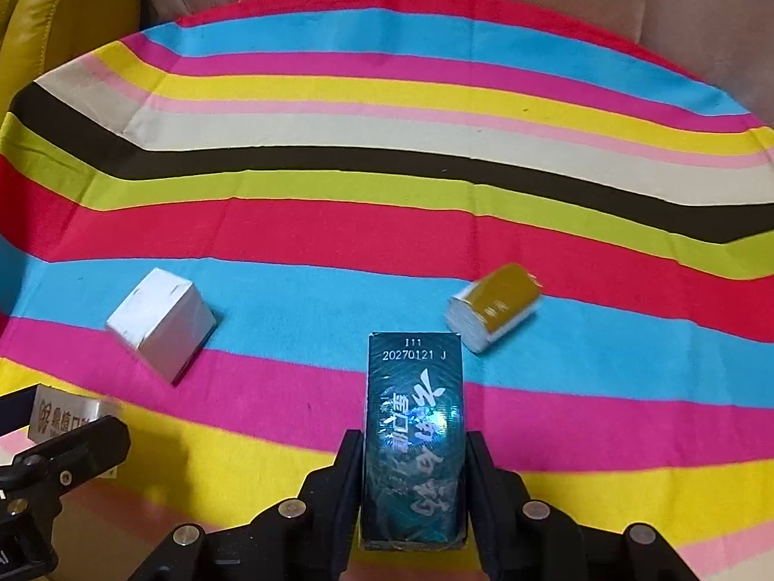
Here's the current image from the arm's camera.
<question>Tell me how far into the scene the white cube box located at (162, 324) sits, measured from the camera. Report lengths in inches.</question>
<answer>5.6 in</answer>
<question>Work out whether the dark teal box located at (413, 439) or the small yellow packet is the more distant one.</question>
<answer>the small yellow packet</answer>
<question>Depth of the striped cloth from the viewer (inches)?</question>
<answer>9.0 in</answer>
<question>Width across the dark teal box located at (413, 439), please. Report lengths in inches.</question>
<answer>1.1 in</answer>
